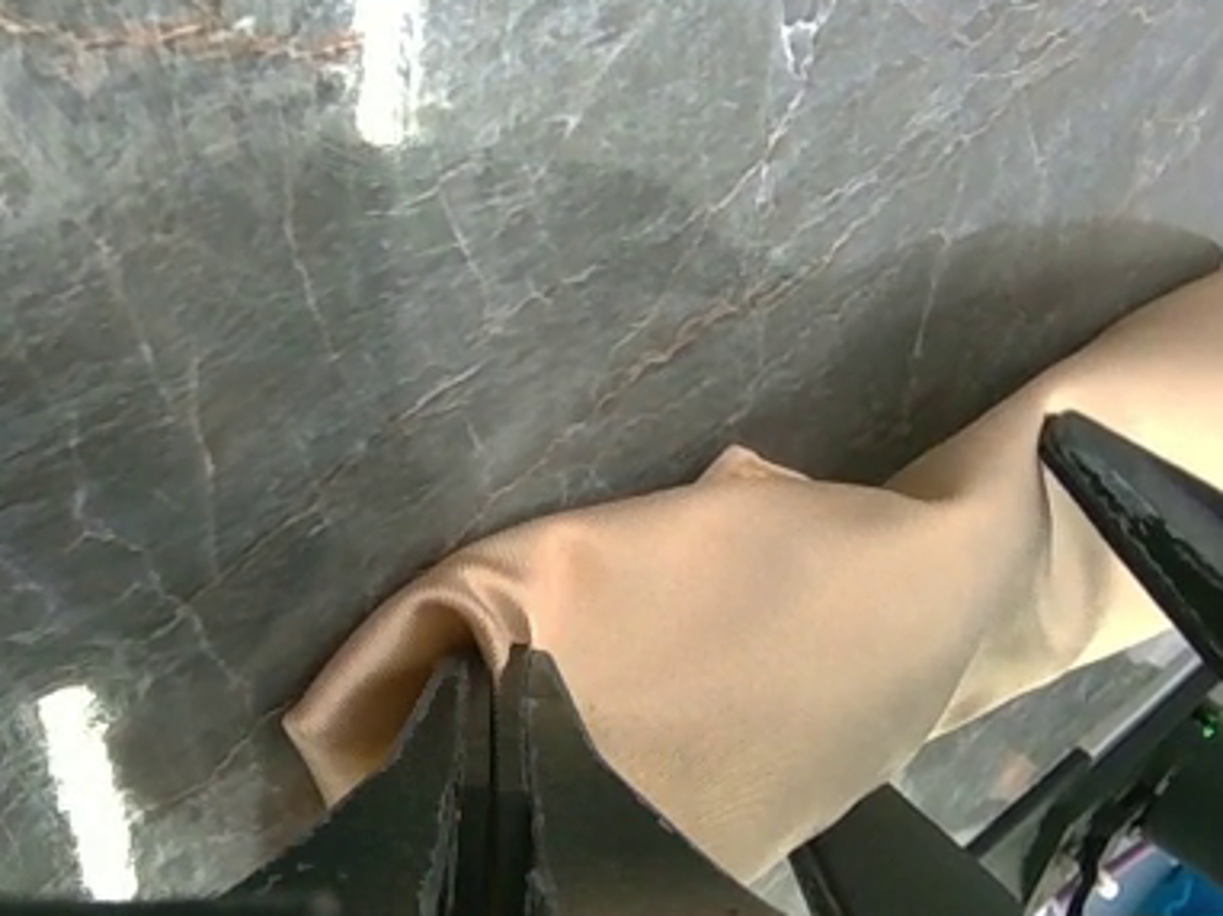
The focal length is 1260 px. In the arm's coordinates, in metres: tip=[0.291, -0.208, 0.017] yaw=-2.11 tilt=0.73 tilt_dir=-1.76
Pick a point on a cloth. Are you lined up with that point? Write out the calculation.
Cloth: at (760, 629)
Spot straight below the gripper: (440, 629)
Error right in the image ≈ 0.038 m
Error up in the image ≈ -0.010 m
Image right, in the arm's axes = (cos(yaw), sin(yaw)) = (cos(-2.11), sin(-2.11)) = (-0.513, -0.858)
Image up, in the arm's axes = (-sin(yaw), cos(yaw)) = (0.858, -0.513)
Move = error right × image right + error up × image up = 0.038 × (-0.513, -0.858) + (-0.010) × (0.858, -0.513) = (-0.028, -0.027) m
Target = tip + move = (0.291, -0.208) + (-0.028, -0.027) = (0.263, -0.235) m
Length of the move = √((-0.028)² + (-0.027)²) = 0.039 m
Lined up (within 0.02 m)? 0.039 ≥ 0.02, so no
